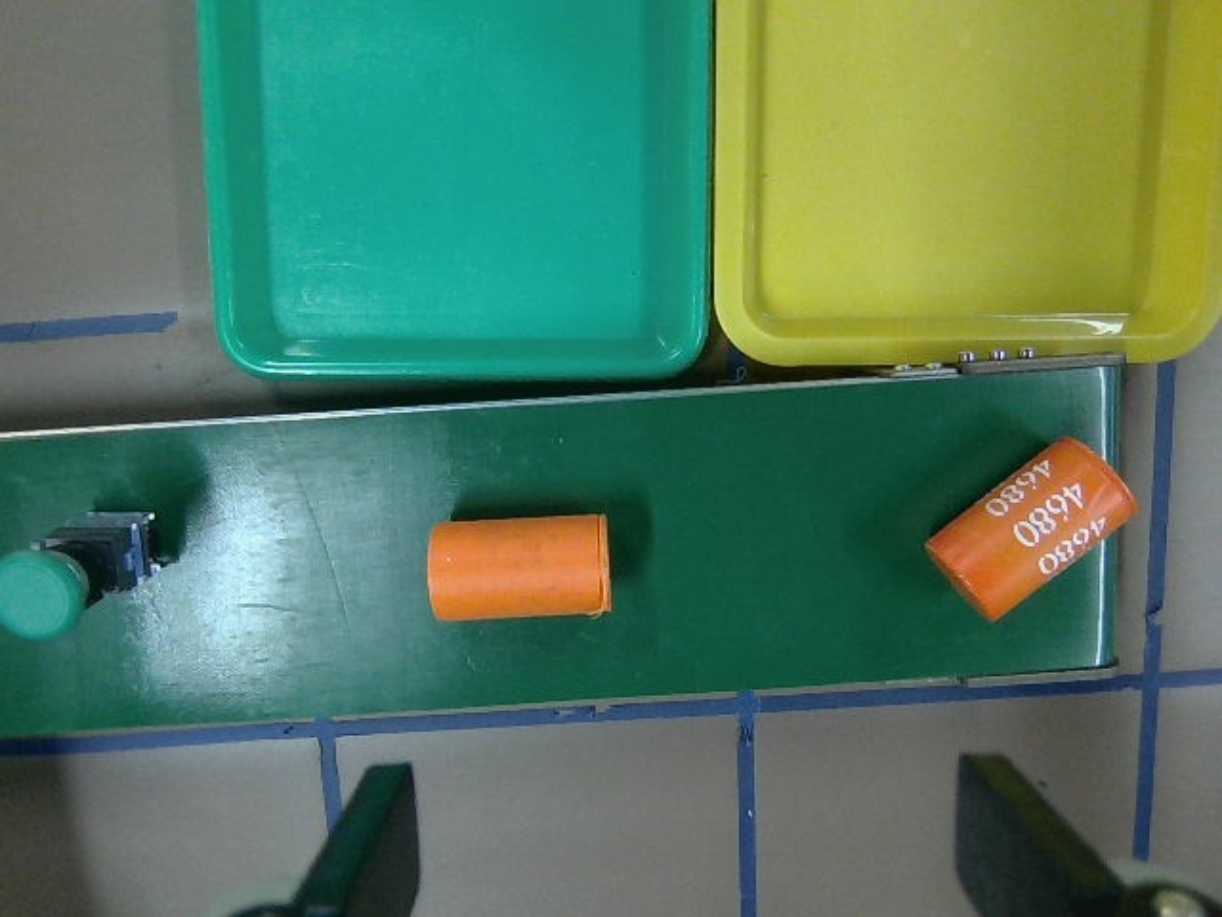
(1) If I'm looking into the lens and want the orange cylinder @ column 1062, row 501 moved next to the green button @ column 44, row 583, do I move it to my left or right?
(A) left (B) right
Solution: B
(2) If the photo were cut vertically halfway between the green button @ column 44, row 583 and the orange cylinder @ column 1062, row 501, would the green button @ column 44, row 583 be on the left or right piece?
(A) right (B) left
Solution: B
